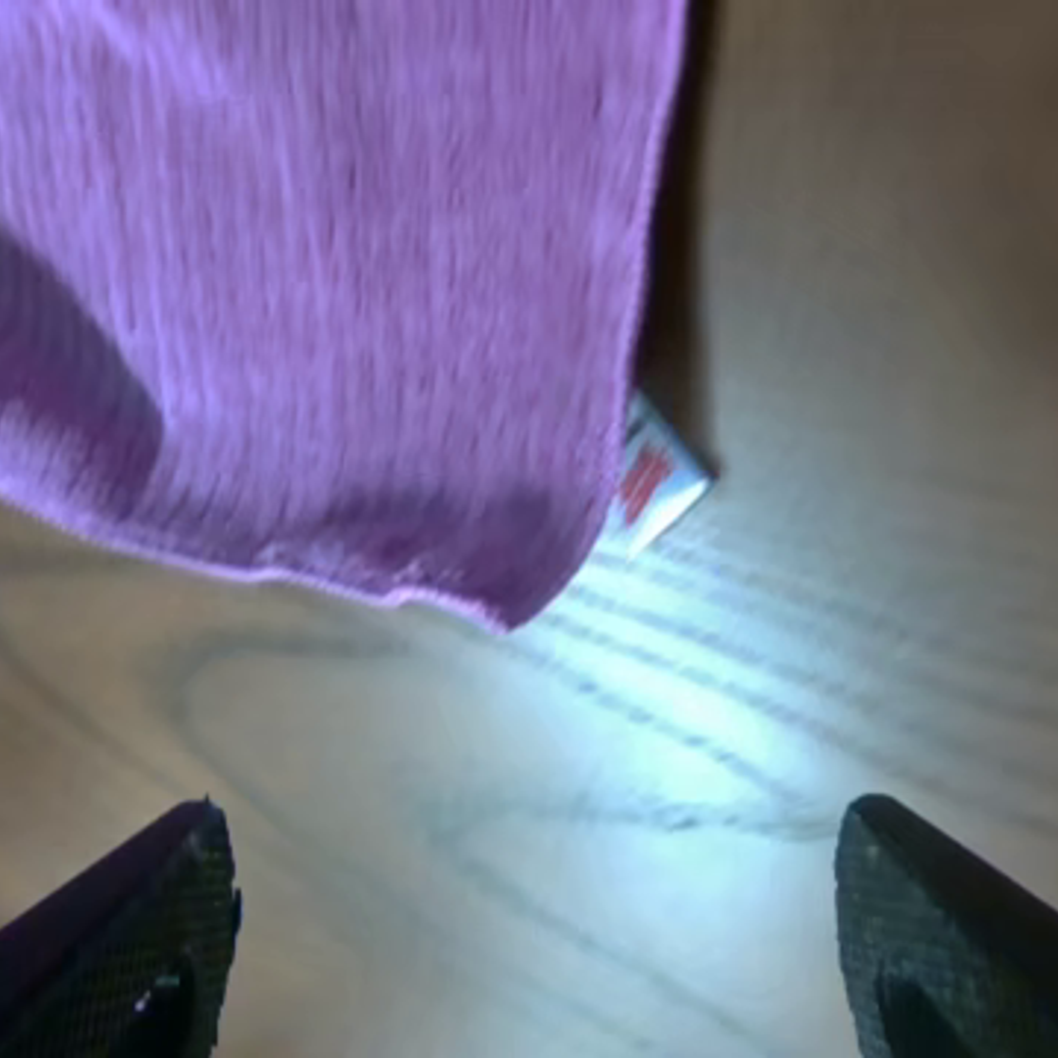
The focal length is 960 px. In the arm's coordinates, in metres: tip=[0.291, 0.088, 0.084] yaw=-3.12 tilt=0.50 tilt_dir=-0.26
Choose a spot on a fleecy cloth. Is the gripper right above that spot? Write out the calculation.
Fleecy cloth: at (195, 251)
Spot straight below the gripper: (770, 581)
Error right in the picture ≈ -0.137 m
Error up in the picture ≈ 0.057 m
Picture right, in the arm's axes = (cos(yaw), sin(yaw)) = (cos(-3.12), sin(-3.12)) = (-1.000, -0.022)
Picture up, in the arm's axes = (-sin(yaw), cos(yaw)) = (0.022, -1.000)
Move = error right * picture right + error up * picture up = -0.137 * (-1.000, -0.022) + 0.057 * (0.022, -1.000) = (0.138, -0.054) m
Target = tip + move = (0.291, 0.088) + (0.138, -0.054) = (0.429, 0.034) m
Distance to move = sqrt(0.138^2 + (-0.054)^2) = 0.148 m
Lined up (within 0.02 m)? 0.148 >= 0.02, so no
